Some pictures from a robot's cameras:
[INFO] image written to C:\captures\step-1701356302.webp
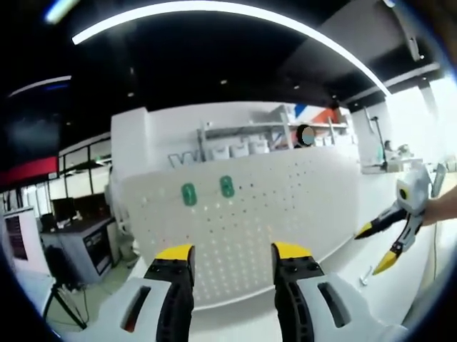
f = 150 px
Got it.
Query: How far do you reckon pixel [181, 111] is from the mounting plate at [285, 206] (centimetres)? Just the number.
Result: 289
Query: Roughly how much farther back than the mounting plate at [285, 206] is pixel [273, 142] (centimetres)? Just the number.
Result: 278
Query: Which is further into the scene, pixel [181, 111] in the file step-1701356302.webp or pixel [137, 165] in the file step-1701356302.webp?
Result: pixel [181, 111] in the file step-1701356302.webp
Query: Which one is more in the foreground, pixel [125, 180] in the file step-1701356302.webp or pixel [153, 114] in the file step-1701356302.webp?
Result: pixel [125, 180] in the file step-1701356302.webp
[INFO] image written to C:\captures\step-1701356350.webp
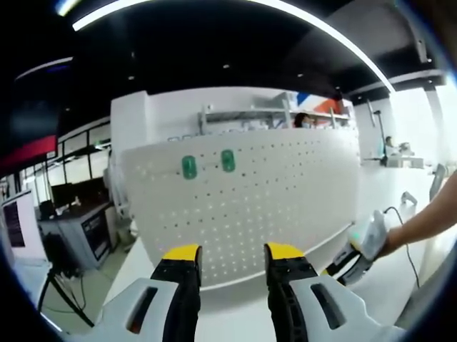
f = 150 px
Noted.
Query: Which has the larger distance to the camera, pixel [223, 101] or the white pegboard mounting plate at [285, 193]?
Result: pixel [223, 101]
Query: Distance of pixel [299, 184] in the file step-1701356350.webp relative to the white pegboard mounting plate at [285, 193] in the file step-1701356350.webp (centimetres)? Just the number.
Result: 5
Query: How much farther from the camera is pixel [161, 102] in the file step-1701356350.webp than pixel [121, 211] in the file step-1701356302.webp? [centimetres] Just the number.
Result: 48
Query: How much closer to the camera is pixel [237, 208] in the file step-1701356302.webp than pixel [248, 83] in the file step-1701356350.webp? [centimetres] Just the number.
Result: 235
